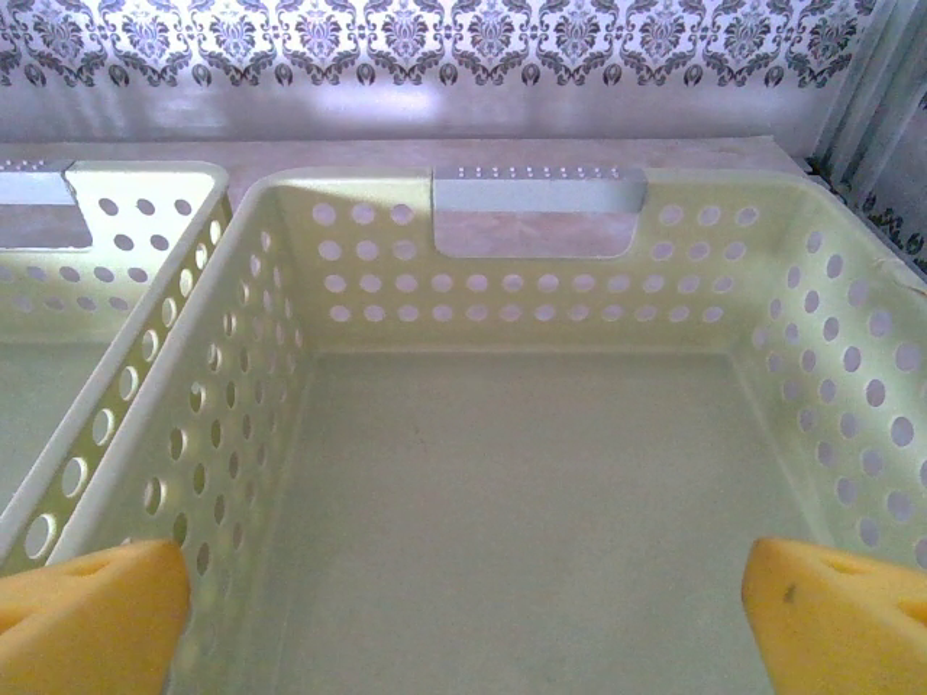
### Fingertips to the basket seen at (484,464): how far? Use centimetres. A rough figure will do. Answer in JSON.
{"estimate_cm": 12}

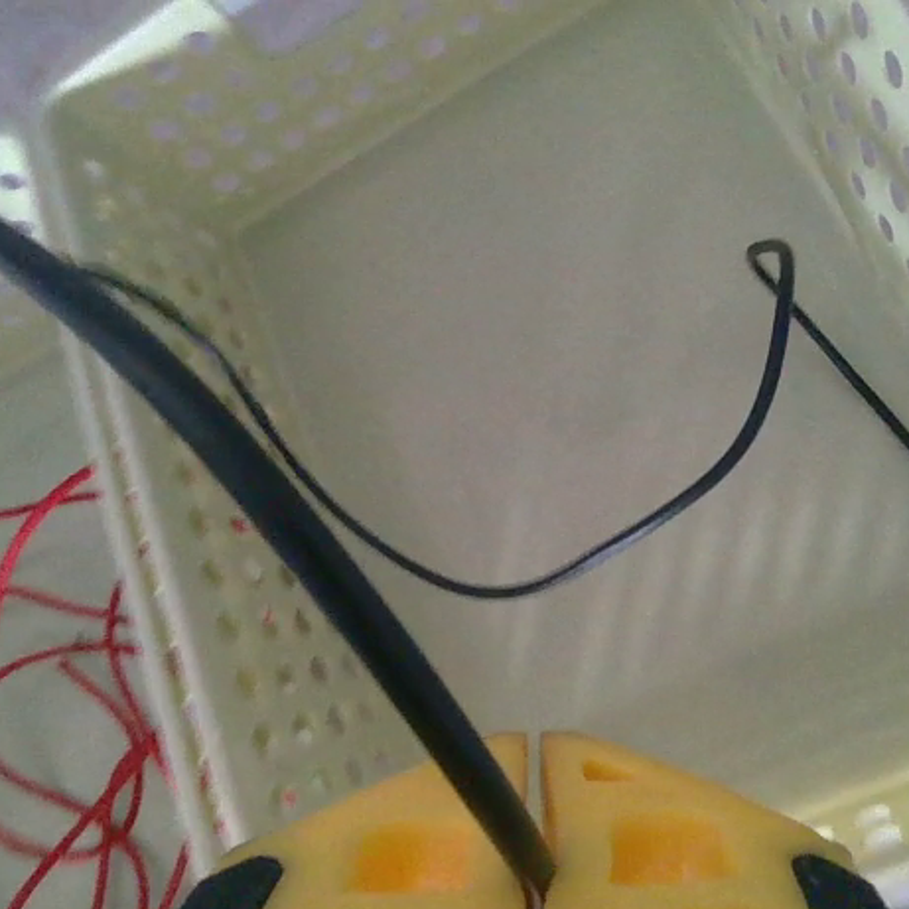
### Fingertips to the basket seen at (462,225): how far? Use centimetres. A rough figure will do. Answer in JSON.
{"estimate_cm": 22}

